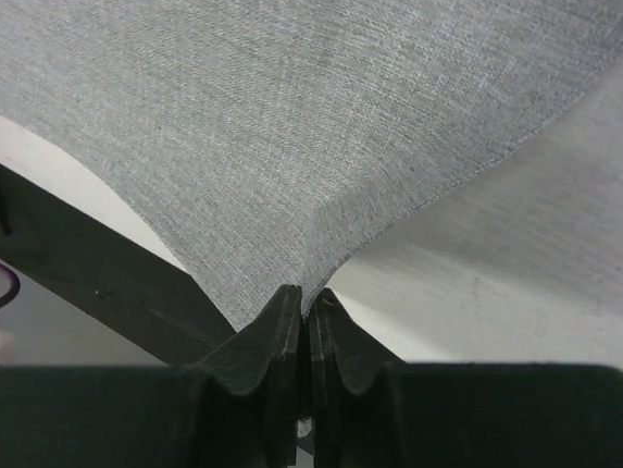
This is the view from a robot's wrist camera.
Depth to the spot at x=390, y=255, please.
16.9 cm

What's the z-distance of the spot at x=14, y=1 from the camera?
18.3 cm

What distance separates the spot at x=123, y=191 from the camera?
22.3 cm

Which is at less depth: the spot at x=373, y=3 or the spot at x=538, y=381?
the spot at x=538, y=381

